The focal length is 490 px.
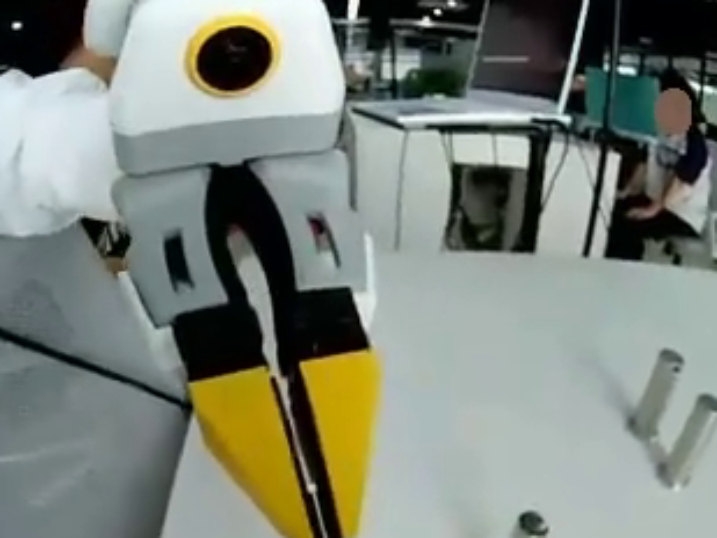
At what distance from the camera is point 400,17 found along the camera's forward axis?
457.6cm

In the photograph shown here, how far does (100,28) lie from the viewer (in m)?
0.137

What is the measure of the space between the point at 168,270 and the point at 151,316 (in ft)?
0.050

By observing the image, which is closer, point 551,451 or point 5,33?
point 551,451

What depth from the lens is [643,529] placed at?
220 millimetres

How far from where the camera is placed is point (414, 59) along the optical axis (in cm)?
472.6

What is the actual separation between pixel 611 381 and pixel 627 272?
289 mm

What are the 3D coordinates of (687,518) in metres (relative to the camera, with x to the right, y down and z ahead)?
(0.207, 0.134, 0.224)

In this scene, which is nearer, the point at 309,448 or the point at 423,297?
the point at 309,448

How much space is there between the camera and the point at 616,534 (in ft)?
0.716

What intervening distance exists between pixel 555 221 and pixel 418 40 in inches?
132.79

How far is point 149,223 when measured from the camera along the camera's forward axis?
14.4 centimetres

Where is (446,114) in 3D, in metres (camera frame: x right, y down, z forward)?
(0.118, -0.211, 0.637)

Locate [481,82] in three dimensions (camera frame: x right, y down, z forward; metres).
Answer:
(0.235, -0.371, 0.893)

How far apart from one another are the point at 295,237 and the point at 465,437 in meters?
0.205

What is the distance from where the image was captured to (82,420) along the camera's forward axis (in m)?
0.245

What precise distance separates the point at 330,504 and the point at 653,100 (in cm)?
191.9

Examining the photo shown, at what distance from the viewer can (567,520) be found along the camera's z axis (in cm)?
23.0

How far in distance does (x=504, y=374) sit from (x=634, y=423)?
0.355 feet

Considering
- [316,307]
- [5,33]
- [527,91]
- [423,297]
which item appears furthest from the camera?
[5,33]

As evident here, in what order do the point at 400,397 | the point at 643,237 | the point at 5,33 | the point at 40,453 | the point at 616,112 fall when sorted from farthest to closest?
1. the point at 5,33
2. the point at 643,237
3. the point at 616,112
4. the point at 400,397
5. the point at 40,453

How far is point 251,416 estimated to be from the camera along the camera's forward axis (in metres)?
0.108

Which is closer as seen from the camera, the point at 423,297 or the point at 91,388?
the point at 91,388
